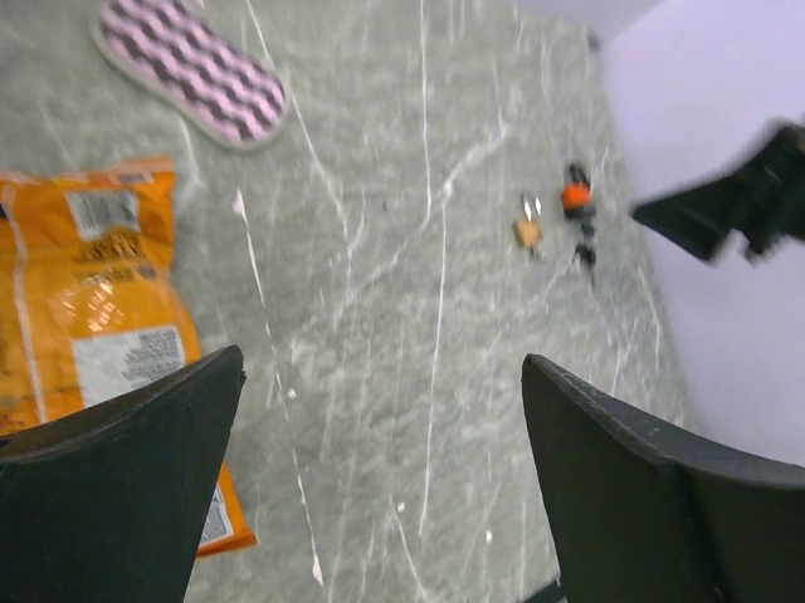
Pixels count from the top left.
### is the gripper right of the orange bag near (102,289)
Yes

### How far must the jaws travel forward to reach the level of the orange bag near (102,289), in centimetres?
11.7 cm.

